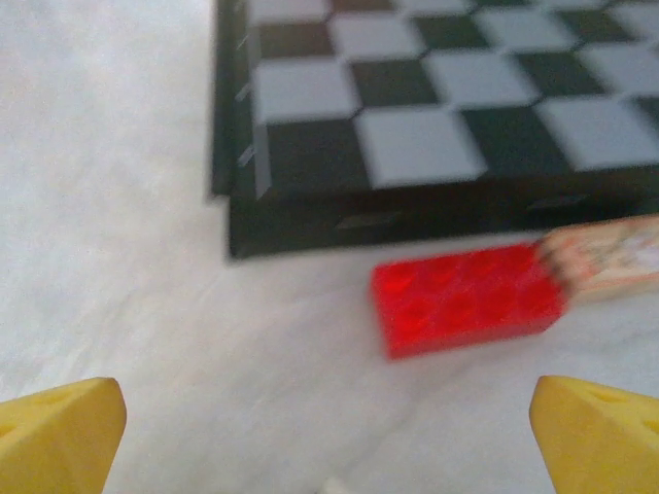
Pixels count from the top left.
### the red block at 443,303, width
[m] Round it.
0.03

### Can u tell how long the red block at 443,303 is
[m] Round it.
0.07

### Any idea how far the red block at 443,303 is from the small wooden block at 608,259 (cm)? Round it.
8

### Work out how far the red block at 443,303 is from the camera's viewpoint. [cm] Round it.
14

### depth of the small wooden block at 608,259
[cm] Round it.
16

